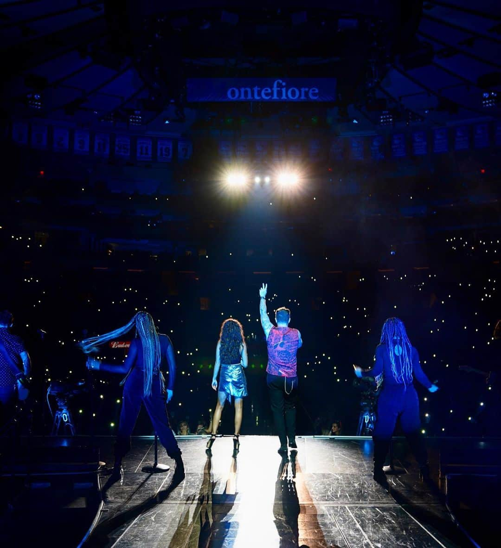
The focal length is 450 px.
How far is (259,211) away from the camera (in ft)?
57.3

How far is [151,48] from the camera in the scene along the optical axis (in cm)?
850

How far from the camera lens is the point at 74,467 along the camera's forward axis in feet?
16.0

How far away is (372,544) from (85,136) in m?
18.8

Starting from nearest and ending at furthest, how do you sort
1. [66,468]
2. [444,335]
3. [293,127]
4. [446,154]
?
[66,468] < [444,335] < [293,127] < [446,154]

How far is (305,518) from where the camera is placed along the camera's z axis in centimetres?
420

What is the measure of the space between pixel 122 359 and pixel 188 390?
2044 millimetres

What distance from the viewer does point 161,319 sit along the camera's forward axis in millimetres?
12828

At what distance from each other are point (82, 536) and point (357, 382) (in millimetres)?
4073

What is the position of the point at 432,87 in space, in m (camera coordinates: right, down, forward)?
(6.16, -6.29, 15.25)

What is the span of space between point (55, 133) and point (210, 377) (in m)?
12.9

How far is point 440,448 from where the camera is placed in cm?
504

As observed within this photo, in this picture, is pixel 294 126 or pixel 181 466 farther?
pixel 294 126

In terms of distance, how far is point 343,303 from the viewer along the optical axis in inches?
506

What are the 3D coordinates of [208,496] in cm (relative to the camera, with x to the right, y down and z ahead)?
(-44, 233, 471)

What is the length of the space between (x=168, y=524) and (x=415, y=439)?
114 inches

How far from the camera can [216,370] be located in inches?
264

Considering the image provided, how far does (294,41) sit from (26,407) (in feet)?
25.9

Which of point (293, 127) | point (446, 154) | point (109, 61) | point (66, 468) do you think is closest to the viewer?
point (66, 468)

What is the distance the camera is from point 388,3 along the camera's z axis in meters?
6.96

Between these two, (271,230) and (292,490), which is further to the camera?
(271,230)

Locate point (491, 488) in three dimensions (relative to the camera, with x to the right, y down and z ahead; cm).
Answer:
(262, 233, 491)
